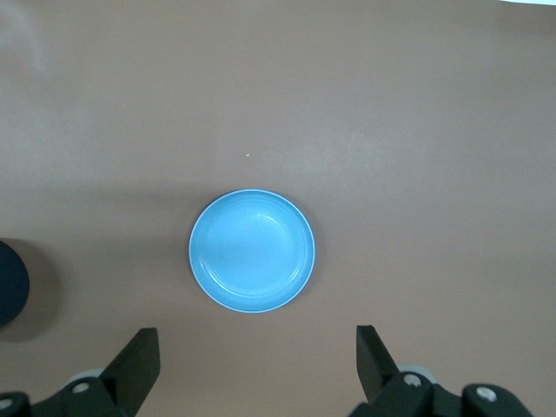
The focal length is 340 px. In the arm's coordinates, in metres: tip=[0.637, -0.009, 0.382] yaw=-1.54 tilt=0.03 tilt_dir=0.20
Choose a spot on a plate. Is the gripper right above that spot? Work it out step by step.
Plate: pixel (252, 242)
Going straight down, the gripper lands at: (272, 226)
Gap right in the image ≈ -0.033 m
Gap up in the image ≈ -0.026 m
Image right, in the arm's axes = (cos(yaw), sin(yaw)) = (cos(-1.54), sin(-1.54)) = (0.031, -1.000)
Image up, in the arm's axes = (-sin(yaw), cos(yaw)) = (1.000, 0.031)
Move = gap right × image right + gap up × image up = -0.033 × (0.031, -1.000) + (-0.026) × (1.000, 0.031) = (-0.027, 0.032) m
New position = tip + move = (0.637, -0.009) + (-0.027, 0.032) = (0.610, 0.023) m
Length of the move = √((-0.027)² + 0.032²) = 0.042 m
Lined up (within 0.02 m)? 0.042 ≥ 0.02, so no
